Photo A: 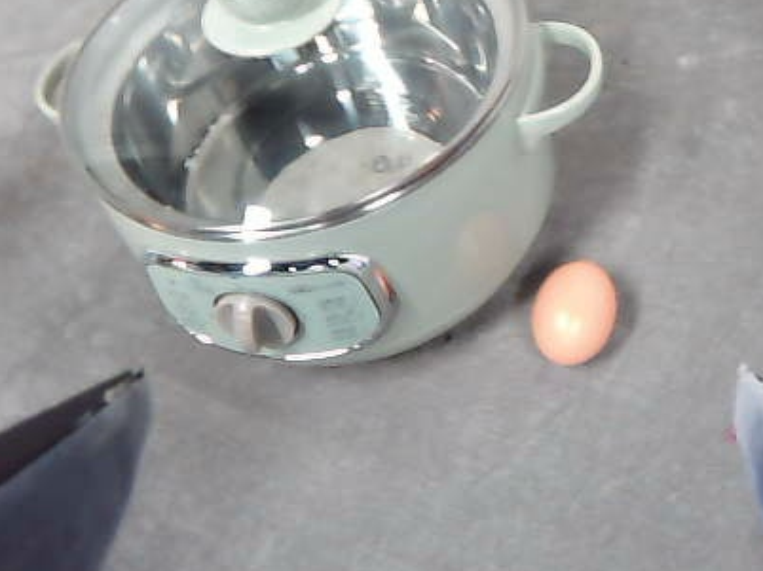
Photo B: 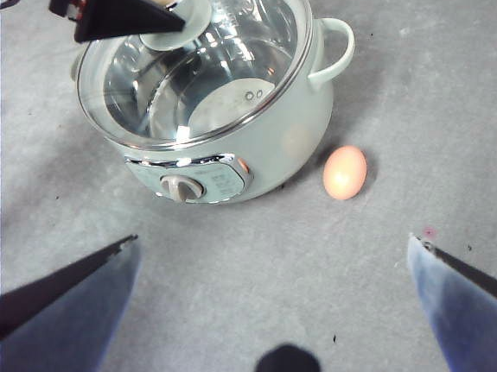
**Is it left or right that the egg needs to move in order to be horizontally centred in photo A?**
left

